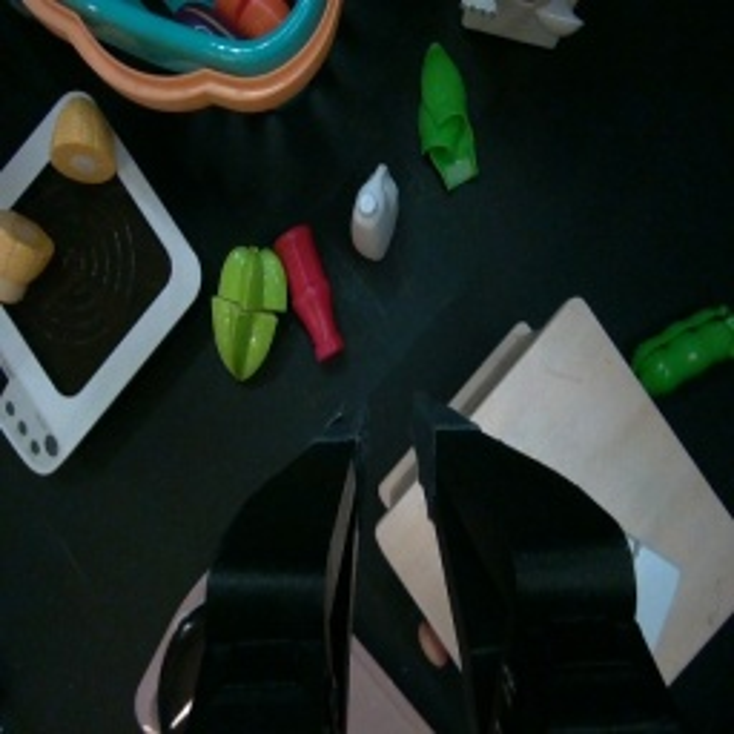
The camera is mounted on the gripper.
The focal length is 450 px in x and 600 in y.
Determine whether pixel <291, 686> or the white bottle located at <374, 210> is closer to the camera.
It's pixel <291, 686>.
